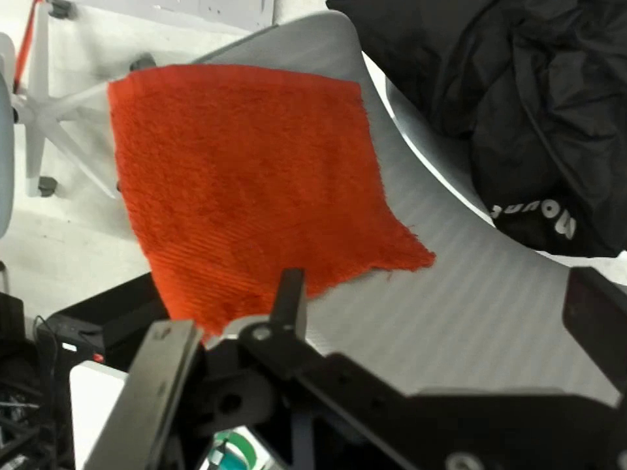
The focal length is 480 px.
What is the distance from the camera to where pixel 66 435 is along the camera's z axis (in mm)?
1281

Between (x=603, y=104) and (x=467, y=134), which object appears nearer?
(x=603, y=104)

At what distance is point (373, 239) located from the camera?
40.0 cm

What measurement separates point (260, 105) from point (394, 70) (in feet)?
0.970

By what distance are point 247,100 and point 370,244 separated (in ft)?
0.494

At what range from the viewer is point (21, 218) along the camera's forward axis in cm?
185.5

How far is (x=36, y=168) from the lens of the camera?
1572 mm

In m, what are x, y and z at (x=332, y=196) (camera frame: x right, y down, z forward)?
(0.016, -0.032, 0.399)

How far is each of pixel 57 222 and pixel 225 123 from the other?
5.400 ft

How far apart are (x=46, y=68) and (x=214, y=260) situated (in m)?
1.429

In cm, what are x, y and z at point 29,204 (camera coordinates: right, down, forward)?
(-102.0, -11.0, 181.9)

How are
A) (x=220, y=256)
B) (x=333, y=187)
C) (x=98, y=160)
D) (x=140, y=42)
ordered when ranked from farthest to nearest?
(x=98, y=160), (x=140, y=42), (x=333, y=187), (x=220, y=256)

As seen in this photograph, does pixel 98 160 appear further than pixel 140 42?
Yes

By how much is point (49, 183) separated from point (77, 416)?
3.306 feet

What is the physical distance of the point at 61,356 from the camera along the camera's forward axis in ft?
3.941

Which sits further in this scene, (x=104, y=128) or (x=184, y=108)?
(x=104, y=128)

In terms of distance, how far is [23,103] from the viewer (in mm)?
1430

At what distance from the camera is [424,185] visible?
0.523 m

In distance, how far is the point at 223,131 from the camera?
14.06 inches

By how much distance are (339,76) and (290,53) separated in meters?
0.074

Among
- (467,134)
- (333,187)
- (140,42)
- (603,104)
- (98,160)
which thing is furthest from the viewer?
(98,160)

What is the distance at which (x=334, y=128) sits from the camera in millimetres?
431

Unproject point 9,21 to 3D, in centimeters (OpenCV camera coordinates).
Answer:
(-101.2, -71.5, 169.4)
